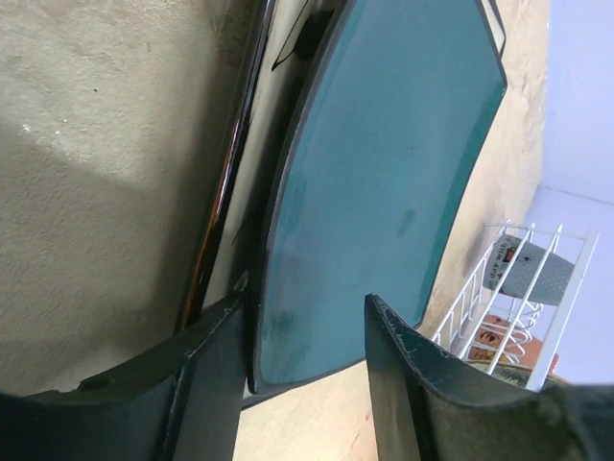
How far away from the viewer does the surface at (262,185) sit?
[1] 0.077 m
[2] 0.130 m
2

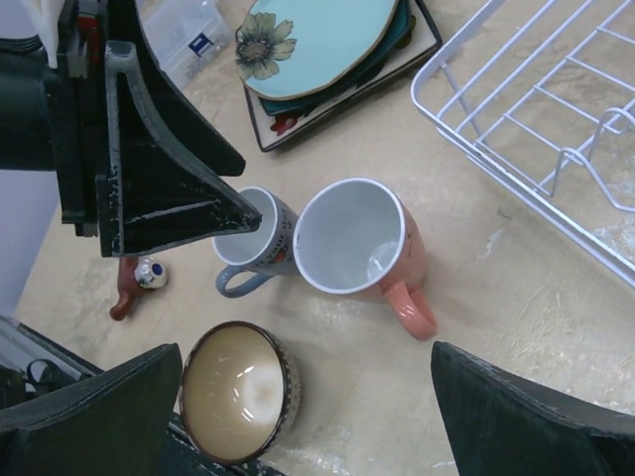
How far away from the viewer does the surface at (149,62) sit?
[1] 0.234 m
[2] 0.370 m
1

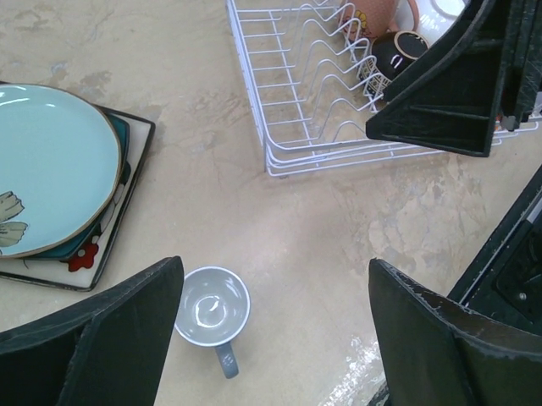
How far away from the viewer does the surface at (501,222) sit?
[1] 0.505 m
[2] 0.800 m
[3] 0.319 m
1

